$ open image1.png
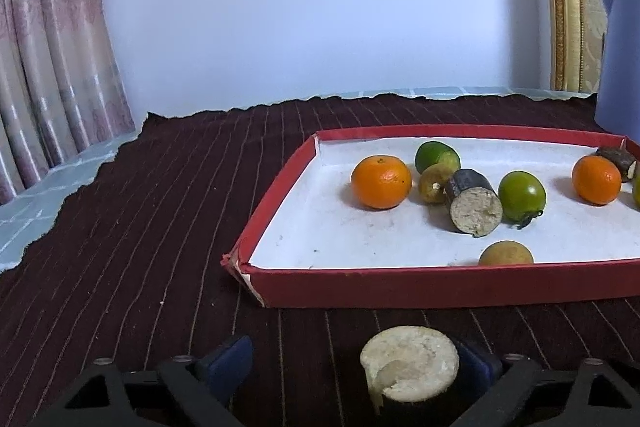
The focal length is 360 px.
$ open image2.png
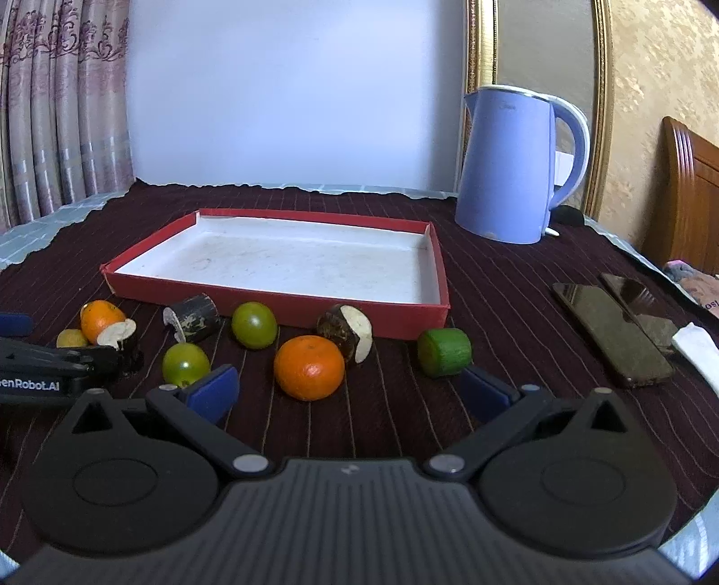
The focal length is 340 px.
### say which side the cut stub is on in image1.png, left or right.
Right.

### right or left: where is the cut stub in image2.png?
Left.

